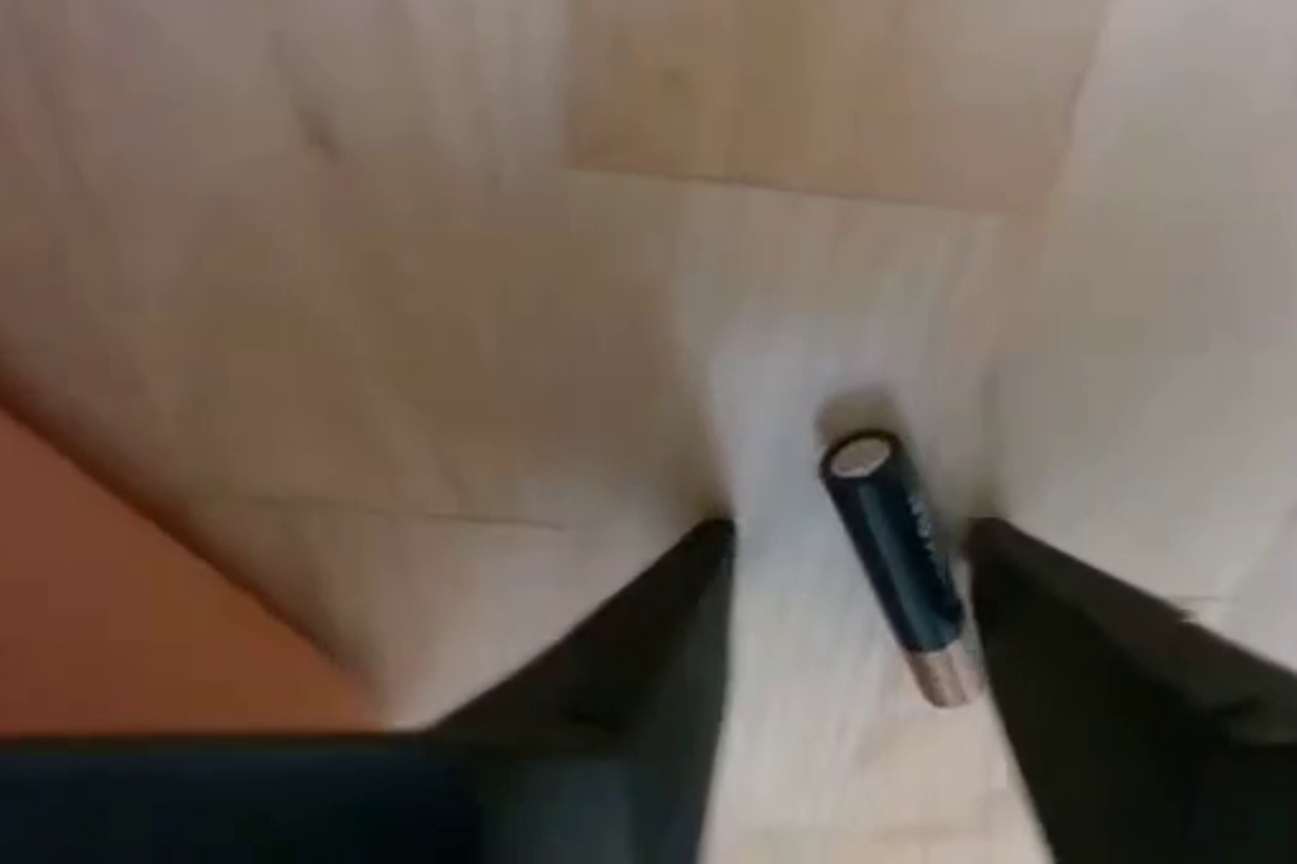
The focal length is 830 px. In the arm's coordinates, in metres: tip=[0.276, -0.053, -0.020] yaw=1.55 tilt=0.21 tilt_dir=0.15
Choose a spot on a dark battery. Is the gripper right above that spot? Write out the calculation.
Dark battery: at (895, 567)
Spot straight below the gripper: (844, 549)
Offset right in the picture ≈ 0.002 m
Offset up in the picture ≈ 0.015 m (as if seen from straight overhead; perspective puts the point's pixel below the landing spot)
Picture right, in the arm's axes = (cos(yaw), sin(yaw)) = (cos(1.55), sin(1.55)) = (0.021, 1.000)
Picture up, in the arm's axes = (-sin(yaw), cos(yaw)) = (-1.000, 0.021)
Move = offset right × picture right + offset up × picture up = 0.002 × (0.021, 1.000) + 0.015 × (-1.000, 0.021) = (-0.015, 0.002) m
New position = tip + move = (0.276, -0.053) + (-0.015, 0.002) = (0.261, -0.051) m
Distance to move = √((-0.015)² + 0.002²) = 0.015 m
Lined up (within 0.02 m)? 0.015 < 0.02, so yes
